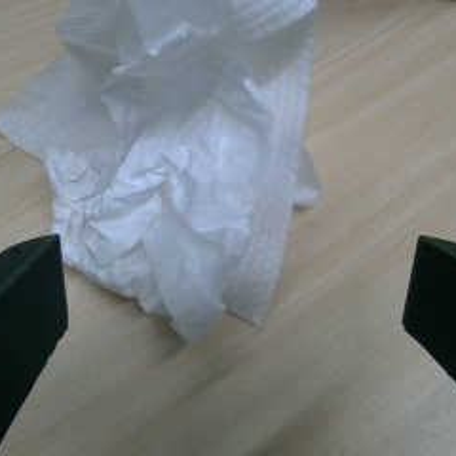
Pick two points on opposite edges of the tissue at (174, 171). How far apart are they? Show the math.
Real span ≈ 10.7 cm
Endpoints: (46, 171), (314, 171)
Span in pixels = 314 − 46 = 268 px
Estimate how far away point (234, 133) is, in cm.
14.0
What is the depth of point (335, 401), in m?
0.13
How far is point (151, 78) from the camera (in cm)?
13.3
